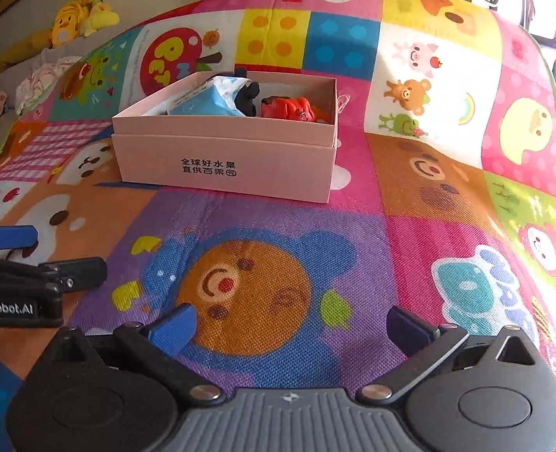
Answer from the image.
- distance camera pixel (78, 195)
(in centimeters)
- Around 24.8 cm.
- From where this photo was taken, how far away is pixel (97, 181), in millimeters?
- About 265 mm from the camera.
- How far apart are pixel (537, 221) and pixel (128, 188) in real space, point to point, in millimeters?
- About 542 mm.
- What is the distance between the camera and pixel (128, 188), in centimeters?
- It's about 25.4 cm away.
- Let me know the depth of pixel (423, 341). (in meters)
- I'd say 0.089 m.
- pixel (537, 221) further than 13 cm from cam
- Yes
